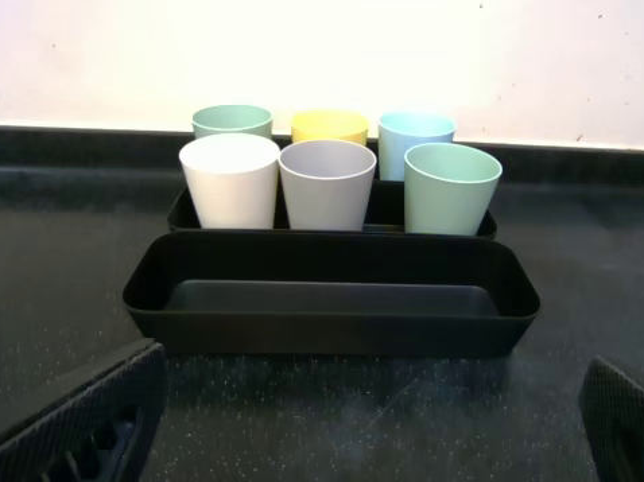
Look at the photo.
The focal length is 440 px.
**In this photo, which edge of the green cup located at [434, 186] faces toward the white cup located at [228, 159]: right or left?**
Left

**Suppose an object were set at the exact midpoint of the yellow cup located at [332, 119] and the green cup located at [434, 186]. Would it show up left of the yellow cup located at [332, 119] in the image?**
No

**If the image were flipped left-to-right, on which side of the yellow cup located at [332, 119] would the white cup located at [228, 159] be, left or right?**
Right

